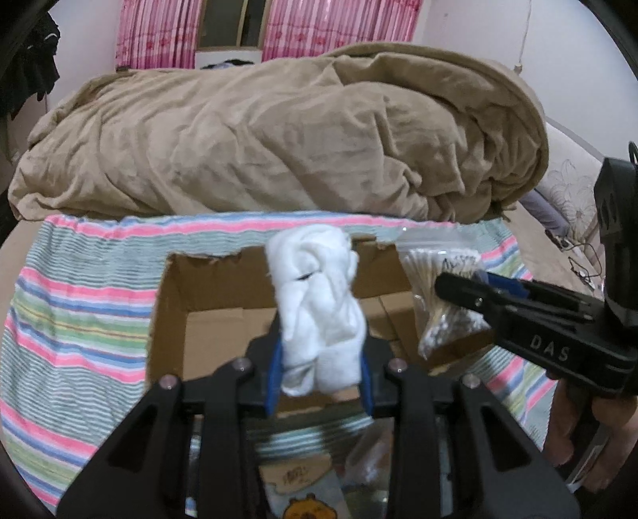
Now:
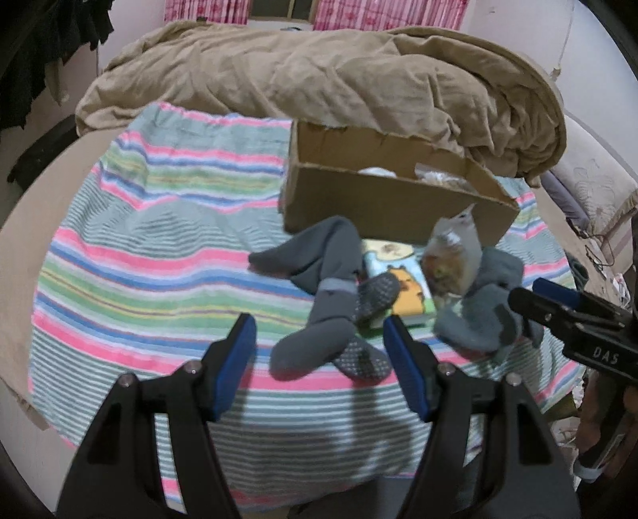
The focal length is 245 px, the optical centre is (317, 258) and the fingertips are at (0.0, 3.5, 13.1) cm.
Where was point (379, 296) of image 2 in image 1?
out of view
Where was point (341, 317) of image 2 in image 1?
out of view
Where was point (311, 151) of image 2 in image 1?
[203, 288]
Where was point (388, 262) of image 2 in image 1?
[291, 494]
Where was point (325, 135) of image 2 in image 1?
[216, 269]
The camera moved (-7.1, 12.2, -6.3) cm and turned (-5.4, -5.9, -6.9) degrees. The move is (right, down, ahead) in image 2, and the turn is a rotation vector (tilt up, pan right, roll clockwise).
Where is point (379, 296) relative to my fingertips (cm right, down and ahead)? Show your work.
Same point in image 1: out of view, so can't triangulate
Estimated depth ~ 13.8 cm
Right of the camera = (x - centre x) * depth / focal length = (379 - 317) * 13.8 / 245 = 3.5 cm
Down from the camera = (y - centre y) * depth / focal length = (296 - 258) * 13.8 / 245 = 2.1 cm
From the fingertips = (right, down, depth) - fingertips = (3.5, 2.1, 13.8) - (0.0, 3.5, 13.1) = (3.5, -1.4, 0.7) cm
Would the fingertips close on that exact spot? maybe
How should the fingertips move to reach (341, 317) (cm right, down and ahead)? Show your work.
Same point in image 1: out of view, so can't triangulate
Estimated depth ~ 13.4 cm
Right of the camera = (x - centre x) * depth / focal length = (341 - 317) * 13.4 / 245 = 1.3 cm
Down from the camera = (y - centre y) * depth / focal length = (317 - 258) * 13.4 / 245 = 3.2 cm
From the fingertips = (right, down, depth) - fingertips = (1.3, 3.2, 13.4) - (0.0, 3.5, 13.1) = (1.3, -0.3, 0.3) cm
Would the fingertips close on that exact spot? yes
